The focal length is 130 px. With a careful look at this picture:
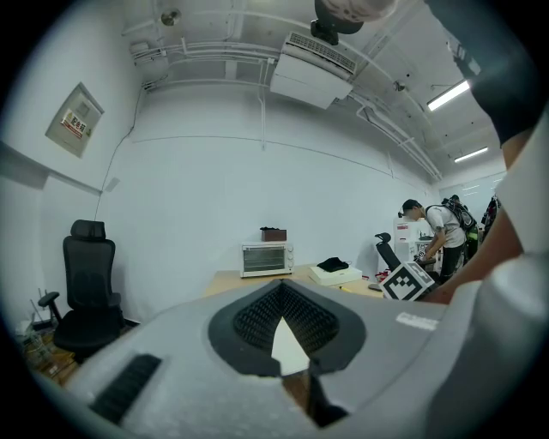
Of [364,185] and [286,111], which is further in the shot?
[364,185]

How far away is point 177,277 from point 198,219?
0.580 m

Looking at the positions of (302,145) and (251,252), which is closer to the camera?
(251,252)

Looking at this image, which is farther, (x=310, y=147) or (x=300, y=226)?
(x=310, y=147)

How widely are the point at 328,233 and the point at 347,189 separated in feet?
2.204

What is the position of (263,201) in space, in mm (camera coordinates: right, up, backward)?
(-142, 153, -1255)

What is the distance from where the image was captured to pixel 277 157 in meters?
1.359

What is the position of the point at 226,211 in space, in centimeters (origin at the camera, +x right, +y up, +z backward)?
(-47.4, 5.7, -114.7)

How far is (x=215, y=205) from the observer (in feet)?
3.692

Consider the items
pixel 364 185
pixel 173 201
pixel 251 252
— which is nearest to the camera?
pixel 251 252

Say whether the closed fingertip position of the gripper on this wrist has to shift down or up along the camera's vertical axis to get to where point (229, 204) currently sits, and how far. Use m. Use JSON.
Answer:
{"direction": "up", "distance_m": 0.175}

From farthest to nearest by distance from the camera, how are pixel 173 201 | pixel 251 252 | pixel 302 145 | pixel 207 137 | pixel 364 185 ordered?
pixel 364 185 > pixel 302 145 > pixel 207 137 > pixel 173 201 > pixel 251 252

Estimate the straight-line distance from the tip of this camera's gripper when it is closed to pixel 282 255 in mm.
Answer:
901

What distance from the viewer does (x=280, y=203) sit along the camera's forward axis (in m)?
1.300

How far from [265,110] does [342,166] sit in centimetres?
129.0

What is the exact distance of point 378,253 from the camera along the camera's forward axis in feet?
5.361

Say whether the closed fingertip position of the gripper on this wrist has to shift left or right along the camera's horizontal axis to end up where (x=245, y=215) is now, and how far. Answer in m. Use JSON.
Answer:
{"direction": "left", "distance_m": 0.313}

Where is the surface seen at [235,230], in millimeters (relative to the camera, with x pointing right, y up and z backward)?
(-392, -117, -1150)

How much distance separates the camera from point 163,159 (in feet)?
3.330

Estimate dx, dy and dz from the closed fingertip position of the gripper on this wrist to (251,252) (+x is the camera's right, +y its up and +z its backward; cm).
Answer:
(-20.1, -20.3, -80.7)

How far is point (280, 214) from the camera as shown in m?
1.286

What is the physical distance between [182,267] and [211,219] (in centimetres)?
52.3

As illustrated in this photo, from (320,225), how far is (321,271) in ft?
2.176

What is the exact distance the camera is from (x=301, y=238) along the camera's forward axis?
1315 mm

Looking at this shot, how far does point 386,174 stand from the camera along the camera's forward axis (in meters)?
1.956

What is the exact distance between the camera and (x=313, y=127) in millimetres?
1578

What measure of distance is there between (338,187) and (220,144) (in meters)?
1.475
